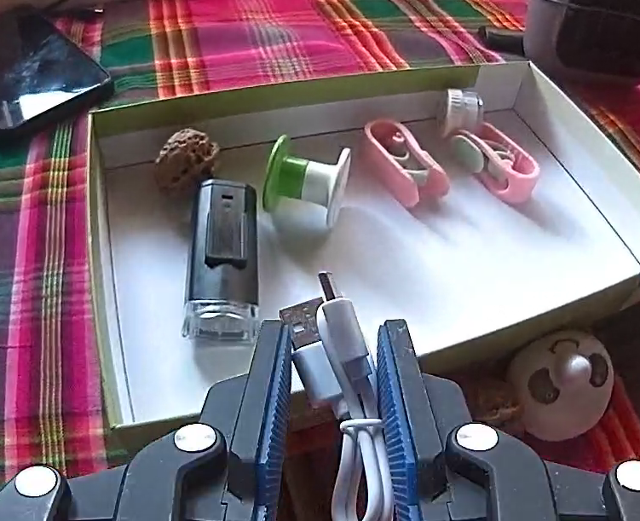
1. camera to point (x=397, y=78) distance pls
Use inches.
9.9 inches
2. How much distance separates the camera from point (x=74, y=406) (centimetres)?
16.7 centimetres
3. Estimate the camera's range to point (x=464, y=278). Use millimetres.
216 millimetres
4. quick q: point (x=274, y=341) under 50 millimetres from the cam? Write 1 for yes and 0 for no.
0
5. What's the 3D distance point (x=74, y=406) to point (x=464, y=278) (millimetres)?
162 millimetres
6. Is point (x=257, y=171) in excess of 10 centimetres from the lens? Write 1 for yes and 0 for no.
1
